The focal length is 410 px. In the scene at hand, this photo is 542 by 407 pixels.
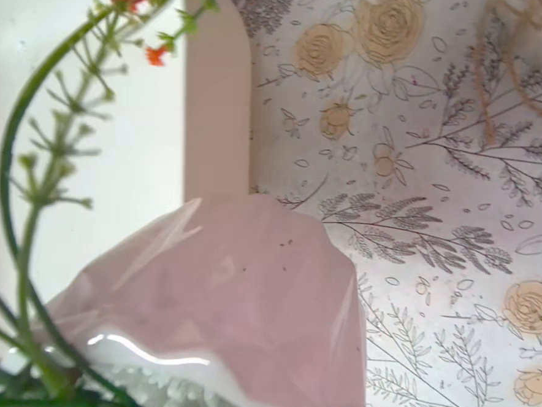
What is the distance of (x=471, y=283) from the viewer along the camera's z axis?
0.209 meters

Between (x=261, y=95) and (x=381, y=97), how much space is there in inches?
3.01

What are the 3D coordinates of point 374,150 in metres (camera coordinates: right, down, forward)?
(0.060, -0.028, 0.232)

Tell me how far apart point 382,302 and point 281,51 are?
0.152 meters

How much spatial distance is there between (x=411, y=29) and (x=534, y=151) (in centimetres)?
8.8

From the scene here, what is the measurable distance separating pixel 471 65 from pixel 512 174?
0.057 m

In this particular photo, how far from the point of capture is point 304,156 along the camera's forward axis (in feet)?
0.830

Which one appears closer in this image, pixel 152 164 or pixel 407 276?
pixel 407 276

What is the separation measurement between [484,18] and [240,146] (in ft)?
0.475

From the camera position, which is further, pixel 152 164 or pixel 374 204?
pixel 152 164

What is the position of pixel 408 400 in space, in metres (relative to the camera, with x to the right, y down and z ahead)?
(0.081, 0.108, 0.228)

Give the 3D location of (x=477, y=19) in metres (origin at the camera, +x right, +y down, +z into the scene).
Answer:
(0.106, -0.087, 0.205)

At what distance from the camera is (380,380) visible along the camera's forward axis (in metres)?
0.236

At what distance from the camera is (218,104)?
225 millimetres

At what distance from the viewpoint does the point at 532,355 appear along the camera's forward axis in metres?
0.197

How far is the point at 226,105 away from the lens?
231mm

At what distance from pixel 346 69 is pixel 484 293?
0.458 feet

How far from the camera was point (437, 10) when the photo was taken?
214 mm

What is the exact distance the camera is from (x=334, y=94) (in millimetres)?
242

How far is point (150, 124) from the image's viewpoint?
30.4 centimetres
